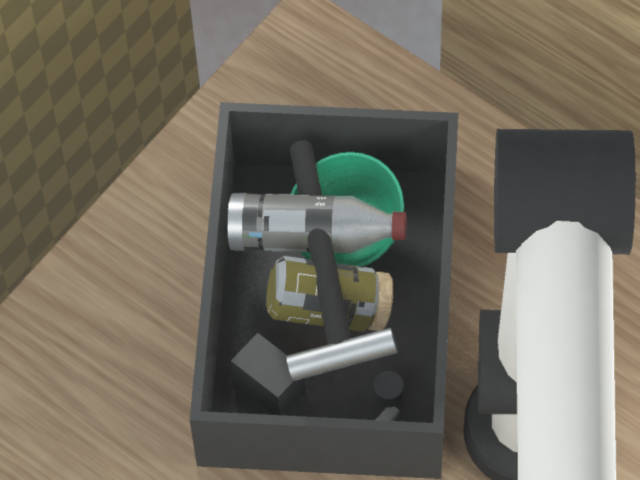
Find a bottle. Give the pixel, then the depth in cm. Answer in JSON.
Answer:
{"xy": [305, 215], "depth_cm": 282.3}

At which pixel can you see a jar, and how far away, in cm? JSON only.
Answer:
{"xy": [303, 298], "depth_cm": 278.0}

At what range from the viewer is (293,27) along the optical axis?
10.166ft

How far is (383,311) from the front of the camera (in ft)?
9.19

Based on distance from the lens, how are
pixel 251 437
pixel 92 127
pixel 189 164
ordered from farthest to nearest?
pixel 92 127 → pixel 189 164 → pixel 251 437

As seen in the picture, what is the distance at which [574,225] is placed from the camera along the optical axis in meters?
2.21

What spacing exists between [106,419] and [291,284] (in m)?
0.27

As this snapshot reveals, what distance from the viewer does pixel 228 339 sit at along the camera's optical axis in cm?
290.8

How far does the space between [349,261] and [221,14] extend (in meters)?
1.40

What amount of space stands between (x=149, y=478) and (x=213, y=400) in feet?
0.36

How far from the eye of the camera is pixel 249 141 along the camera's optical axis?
296.4 cm

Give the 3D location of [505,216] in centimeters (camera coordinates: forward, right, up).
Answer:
(221.6, 15.4, 1.9)

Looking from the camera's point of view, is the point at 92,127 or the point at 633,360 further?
the point at 92,127

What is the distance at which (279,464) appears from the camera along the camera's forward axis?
282.2 cm

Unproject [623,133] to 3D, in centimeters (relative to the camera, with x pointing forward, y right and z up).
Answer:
(224.1, 25.5, 8.9)

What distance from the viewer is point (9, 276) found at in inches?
134.56

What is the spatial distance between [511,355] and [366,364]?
0.33 m

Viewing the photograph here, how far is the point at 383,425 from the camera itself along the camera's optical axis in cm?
272.8

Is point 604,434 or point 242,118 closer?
point 604,434
